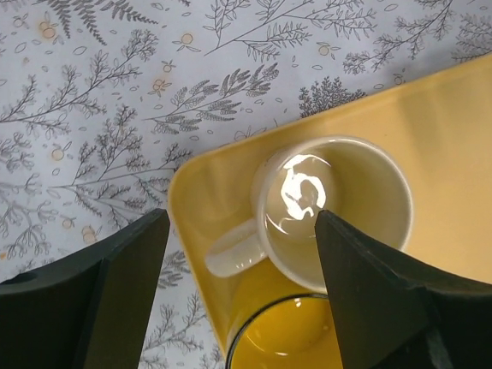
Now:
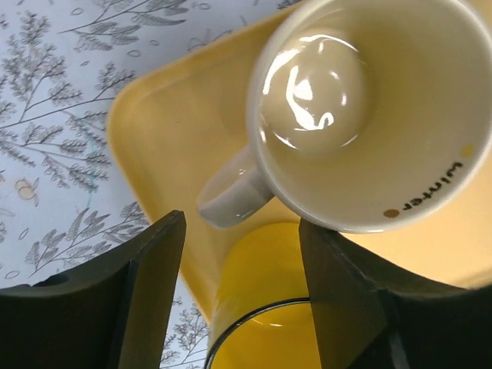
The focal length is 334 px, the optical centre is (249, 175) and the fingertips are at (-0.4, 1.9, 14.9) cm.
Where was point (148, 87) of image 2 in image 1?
[201, 163]
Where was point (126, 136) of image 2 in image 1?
[180, 198]
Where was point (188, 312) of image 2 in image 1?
[208, 356]
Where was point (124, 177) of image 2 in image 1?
[176, 231]
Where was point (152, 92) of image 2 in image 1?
[203, 167]
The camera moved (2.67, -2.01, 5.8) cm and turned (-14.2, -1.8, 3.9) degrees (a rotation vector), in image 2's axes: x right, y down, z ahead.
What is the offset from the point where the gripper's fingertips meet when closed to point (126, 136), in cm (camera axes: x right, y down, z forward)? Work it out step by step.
In image 1: (180, 198)
Lens distortion: small
Without the rotation = (180, 198) rotated by (14.2, 1.8, -3.9) degrees = (189, 119)
Shift in x = 189 − 126 = 63 px
Pixels from centre = 189 − 249 = -60 px
Depth = (focal length × move right − pixels from centre × move ahead) ÷ shift = (334 × 2.67 − (-60) × 5.8) ÷ 63 = (891.78 − (-348)) ÷ 63 = 1239.78 ÷ 63 = 19.7 cm
Right of the camera = (x − centre x) × depth ÷ focal length = (126 − 249) × 19.7 ÷ 334 = -7.3 cm
Down from the camera = (y − centre y) × depth ÷ focal length = (136 − 175) × 19.7 ÷ 334 = -2.3 cm
Offset = (right, down, depth) − fingertips = (-7.3, -2.3, 19.7) − (-0.4, 1.9, 14.9) = (-6.9, -4.2, 4.8) cm
If I closed now, would that point be between the fingertips? no
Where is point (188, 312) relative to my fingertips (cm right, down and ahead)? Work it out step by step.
In image 1: (208, 356)
Lens distortion: small
Without the rotation = (208, 356) rotated by (14.2, 1.8, -3.9) degrees = (231, 261)
Shift in y = 261 − 312 = -51 px
Pixels from centre = 261 − 175 = 86 px
Depth = (focal length × move down − pixels from centre × move ahead) ÷ shift = (334 × (-2.01) − 86 × 5.8) ÷ (-51) = (-671.34 − 498.8) ÷ (-51) = -1170.14 ÷ (-51) = 22.9 cm
Right of the camera = (x − centre x) × depth ÷ focal length = (188 − 249) × 22.9 ÷ 334 = -4.2 cm
Down from the camera = (y − centre y) × depth ÷ focal length = (312 − 175) × 22.9 ÷ 334 = 9.4 cm
Offset = (right, down, depth) − fingertips = (-4.2, 9.4, 22.9) − (-0.4, 1.9, 14.9) = (-3.8, 7.5, 8.0) cm
If I closed now, would that point be between the fingertips? no
